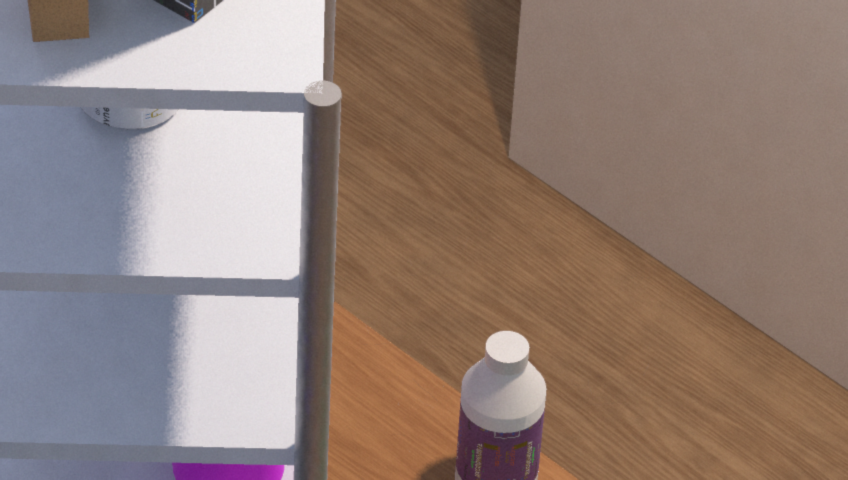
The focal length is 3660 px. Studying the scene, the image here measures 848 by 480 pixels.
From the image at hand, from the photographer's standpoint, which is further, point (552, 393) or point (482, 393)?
point (552, 393)

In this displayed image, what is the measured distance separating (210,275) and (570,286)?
1.864 metres

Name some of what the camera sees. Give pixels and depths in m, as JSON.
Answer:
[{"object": "bottle", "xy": [501, 414], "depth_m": 2.528}]

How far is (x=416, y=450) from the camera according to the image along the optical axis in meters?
2.633

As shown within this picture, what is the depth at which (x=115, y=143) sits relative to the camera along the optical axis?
2.185 metres

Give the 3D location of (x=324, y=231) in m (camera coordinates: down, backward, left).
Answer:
(-0.005, -2.071, 0.056)

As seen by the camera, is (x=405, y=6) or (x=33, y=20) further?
(x=405, y=6)

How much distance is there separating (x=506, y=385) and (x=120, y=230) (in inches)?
18.34

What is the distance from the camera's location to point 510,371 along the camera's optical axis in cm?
251.6

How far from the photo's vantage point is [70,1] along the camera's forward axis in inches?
79.10

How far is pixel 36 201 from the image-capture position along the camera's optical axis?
84.56 inches

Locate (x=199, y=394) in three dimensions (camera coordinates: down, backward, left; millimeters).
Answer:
(95, -2245, 138)

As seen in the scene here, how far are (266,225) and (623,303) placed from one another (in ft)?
5.988

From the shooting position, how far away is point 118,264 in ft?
6.938

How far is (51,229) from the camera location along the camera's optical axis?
83.95 inches

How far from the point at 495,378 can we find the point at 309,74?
55.0cm

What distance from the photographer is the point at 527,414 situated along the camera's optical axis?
253.3 centimetres

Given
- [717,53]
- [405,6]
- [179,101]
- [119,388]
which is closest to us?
[179,101]
